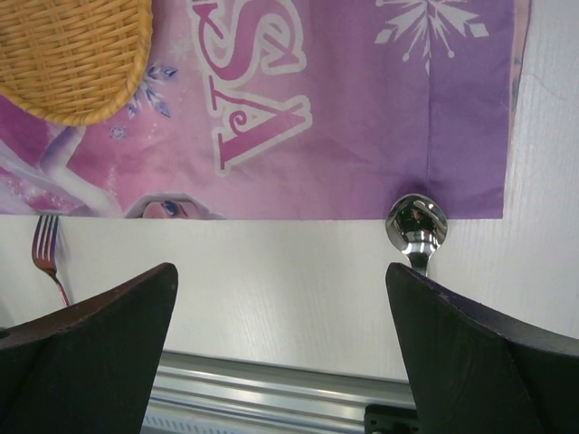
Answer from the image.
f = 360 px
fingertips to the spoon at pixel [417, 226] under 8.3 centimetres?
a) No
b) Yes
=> a) No
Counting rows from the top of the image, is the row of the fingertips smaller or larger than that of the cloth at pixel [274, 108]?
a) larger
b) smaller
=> a) larger
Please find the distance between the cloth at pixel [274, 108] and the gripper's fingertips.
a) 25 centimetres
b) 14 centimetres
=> b) 14 centimetres
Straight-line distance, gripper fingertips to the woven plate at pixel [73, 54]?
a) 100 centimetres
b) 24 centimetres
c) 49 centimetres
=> b) 24 centimetres
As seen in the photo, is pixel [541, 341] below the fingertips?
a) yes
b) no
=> a) yes
